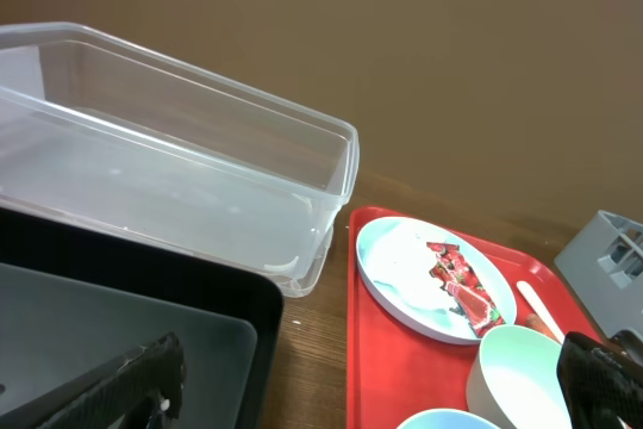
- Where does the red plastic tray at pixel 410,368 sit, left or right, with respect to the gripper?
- Right
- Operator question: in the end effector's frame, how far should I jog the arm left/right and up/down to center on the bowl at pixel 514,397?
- Right 11.7 cm, down 20.4 cm
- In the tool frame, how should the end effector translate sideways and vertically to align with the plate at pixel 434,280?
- Right 6.5 cm, down 17.7 cm
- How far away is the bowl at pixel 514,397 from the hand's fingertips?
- 27.9 cm
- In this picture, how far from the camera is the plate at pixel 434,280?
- 42.3 cm
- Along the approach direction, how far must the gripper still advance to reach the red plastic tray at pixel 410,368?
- 16.0 cm
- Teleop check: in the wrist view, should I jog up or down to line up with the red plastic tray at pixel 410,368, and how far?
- Down 18.2 cm
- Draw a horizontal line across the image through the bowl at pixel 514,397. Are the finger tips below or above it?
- Above
